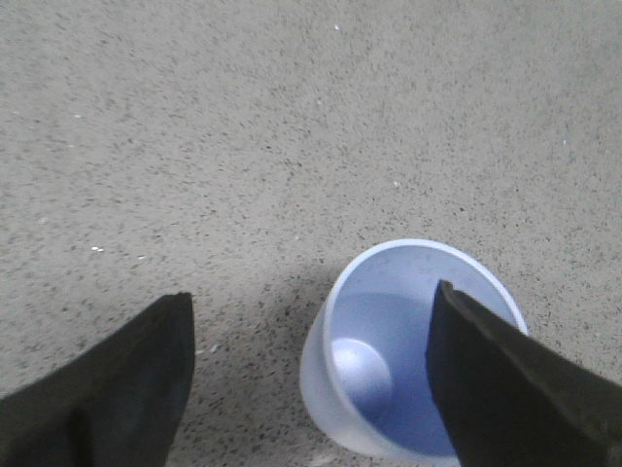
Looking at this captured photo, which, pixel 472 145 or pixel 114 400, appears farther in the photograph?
pixel 472 145

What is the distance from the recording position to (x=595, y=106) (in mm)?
423

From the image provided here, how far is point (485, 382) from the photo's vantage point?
0.089 meters

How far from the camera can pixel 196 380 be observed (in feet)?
0.805

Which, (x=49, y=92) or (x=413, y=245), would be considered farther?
(x=49, y=92)

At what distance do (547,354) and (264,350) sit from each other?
19.7 centimetres

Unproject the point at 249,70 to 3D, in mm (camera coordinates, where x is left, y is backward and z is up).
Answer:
(47, -356, 105)

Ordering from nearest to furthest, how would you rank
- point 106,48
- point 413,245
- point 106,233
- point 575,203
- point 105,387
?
point 105,387 → point 413,245 → point 106,233 → point 106,48 → point 575,203

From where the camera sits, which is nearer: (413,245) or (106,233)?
(413,245)

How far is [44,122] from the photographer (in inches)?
11.74

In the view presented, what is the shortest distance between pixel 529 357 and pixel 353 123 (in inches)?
11.30

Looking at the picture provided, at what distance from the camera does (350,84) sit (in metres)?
0.372

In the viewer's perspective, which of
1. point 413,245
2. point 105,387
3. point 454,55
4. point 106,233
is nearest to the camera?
point 105,387

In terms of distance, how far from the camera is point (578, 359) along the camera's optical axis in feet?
0.976

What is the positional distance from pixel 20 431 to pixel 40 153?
268mm

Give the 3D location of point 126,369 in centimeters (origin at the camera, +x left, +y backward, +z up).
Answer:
(3.1, -8.0, -2.6)

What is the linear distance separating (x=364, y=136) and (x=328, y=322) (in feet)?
0.688

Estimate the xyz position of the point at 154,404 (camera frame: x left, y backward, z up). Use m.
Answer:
(0.030, -0.090, -0.036)

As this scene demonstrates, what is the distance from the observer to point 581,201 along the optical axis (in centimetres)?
36.4

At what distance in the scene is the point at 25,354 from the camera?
0.235 m

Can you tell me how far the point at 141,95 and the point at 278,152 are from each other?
0.100 metres

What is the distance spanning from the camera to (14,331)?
239 mm

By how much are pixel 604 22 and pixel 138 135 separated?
47.4 cm
